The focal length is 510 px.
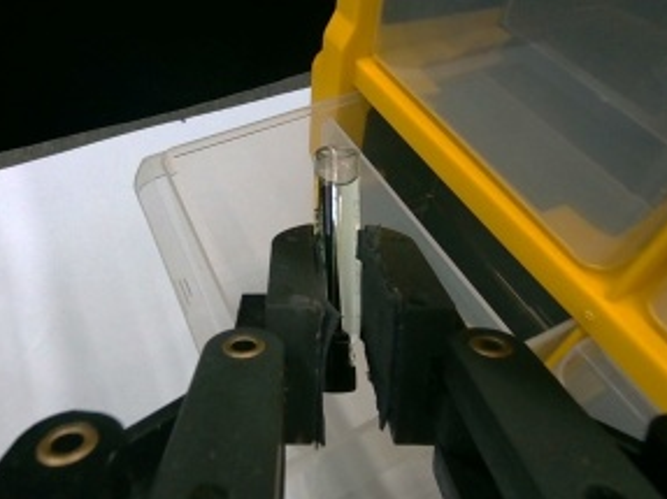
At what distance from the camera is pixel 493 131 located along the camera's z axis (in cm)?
15.1

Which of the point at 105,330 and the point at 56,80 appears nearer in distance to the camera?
the point at 105,330

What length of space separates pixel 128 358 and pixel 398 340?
7.77 inches

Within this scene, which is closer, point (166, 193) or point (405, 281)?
point (405, 281)

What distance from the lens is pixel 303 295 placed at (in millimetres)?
77

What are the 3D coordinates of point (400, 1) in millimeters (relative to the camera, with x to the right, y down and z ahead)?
(23, -84, 170)

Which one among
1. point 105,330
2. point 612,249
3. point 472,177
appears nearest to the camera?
point 612,249

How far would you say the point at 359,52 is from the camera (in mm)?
192

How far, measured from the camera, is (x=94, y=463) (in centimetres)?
5.4

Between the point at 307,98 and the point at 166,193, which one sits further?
the point at 307,98

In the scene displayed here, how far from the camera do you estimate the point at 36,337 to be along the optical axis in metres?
0.240

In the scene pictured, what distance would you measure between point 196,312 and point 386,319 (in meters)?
0.081

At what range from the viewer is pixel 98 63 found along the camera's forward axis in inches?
23.71

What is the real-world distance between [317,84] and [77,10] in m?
0.491

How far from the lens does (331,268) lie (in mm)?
92

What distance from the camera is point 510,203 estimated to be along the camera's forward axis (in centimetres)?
15.4

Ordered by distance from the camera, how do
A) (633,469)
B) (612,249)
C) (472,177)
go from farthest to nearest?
(472,177) > (612,249) > (633,469)

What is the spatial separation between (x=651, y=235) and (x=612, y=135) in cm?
2.4

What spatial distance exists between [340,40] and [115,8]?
508mm

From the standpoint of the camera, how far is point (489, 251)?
0.170m

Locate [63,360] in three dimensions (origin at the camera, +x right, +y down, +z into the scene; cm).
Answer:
(-12.9, 5.4, 23.4)

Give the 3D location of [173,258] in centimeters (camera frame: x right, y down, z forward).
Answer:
(-5.1, 0.3, 15.7)

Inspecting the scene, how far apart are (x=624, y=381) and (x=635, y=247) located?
1.42 inches
